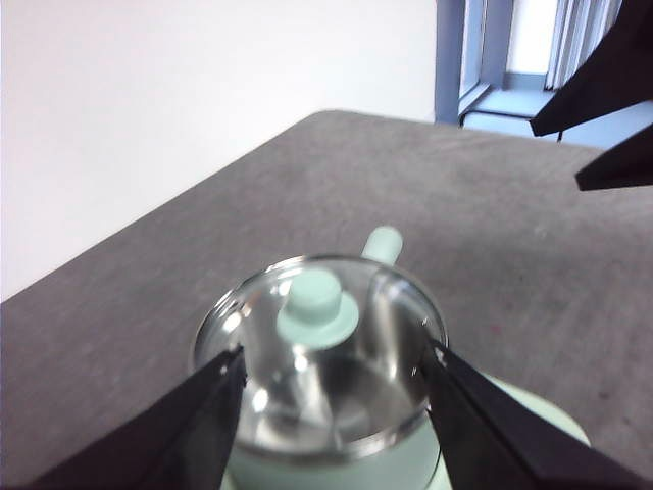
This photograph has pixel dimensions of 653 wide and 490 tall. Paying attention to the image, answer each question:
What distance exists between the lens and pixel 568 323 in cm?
47.4

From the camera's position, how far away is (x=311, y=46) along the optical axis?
93.8 cm

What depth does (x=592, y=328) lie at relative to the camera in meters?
0.47

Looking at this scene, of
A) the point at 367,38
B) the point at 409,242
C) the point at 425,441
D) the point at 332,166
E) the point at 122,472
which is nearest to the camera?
the point at 122,472

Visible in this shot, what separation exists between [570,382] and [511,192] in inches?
13.23

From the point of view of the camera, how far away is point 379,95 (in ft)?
3.97

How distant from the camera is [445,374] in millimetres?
98

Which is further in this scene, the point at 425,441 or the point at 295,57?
the point at 295,57

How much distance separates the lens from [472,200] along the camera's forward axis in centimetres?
67.4

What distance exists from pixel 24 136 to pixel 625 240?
2.420 ft

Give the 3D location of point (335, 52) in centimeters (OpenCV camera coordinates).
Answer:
(0.2, -41.8, 100.6)

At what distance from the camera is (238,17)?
0.77 metres

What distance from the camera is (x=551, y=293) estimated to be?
51.0 cm

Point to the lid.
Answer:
(317,353)

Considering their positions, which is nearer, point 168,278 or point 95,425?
point 95,425

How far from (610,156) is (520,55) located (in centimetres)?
335.3

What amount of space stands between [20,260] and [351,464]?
1.770 ft

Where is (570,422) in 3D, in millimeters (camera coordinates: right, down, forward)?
(168, 125, 330)
